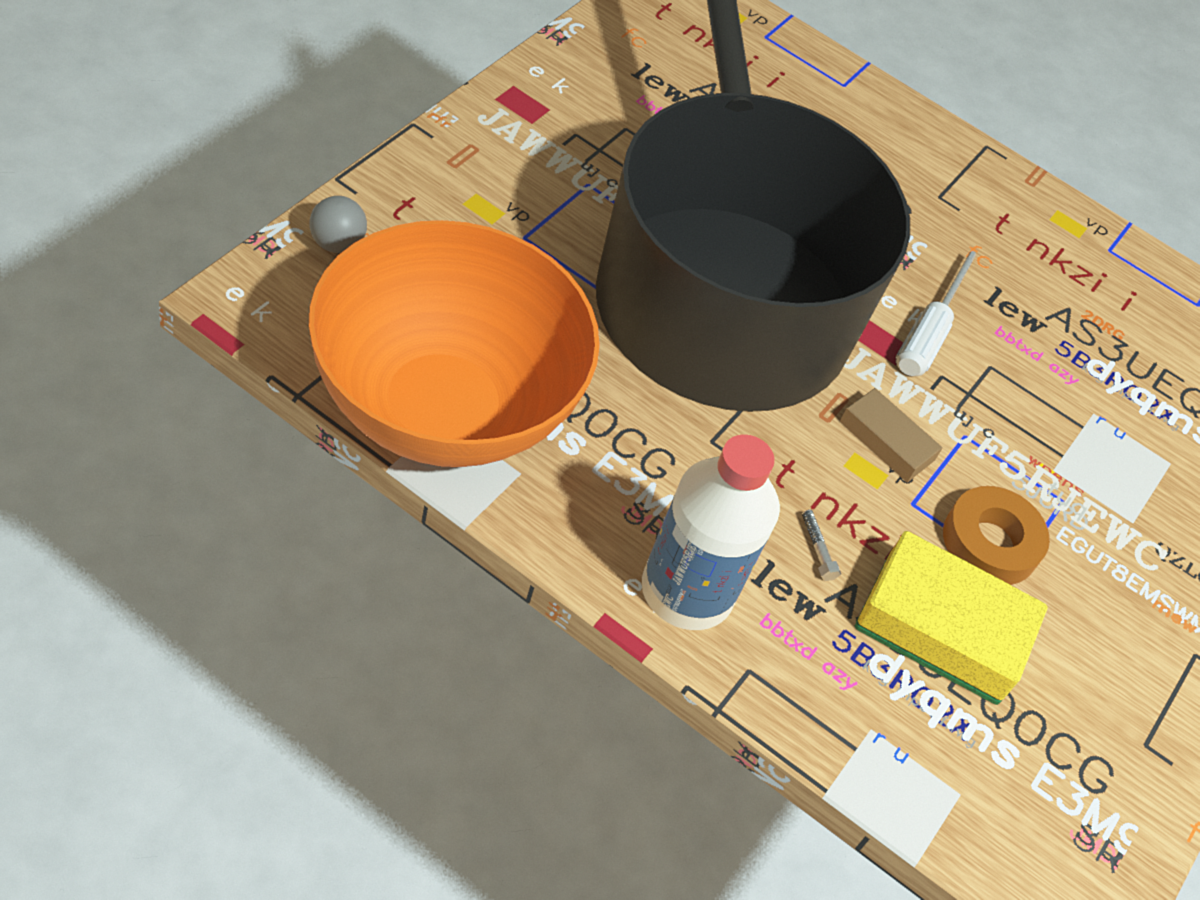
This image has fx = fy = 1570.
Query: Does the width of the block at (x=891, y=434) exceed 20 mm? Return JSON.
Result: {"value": true}
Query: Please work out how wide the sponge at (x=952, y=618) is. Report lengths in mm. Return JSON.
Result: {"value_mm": 72}
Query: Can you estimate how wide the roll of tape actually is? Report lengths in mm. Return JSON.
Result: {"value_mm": 67}
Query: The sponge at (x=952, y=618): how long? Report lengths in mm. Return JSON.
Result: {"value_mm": 104}
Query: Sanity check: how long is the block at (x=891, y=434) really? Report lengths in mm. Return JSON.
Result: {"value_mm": 67}
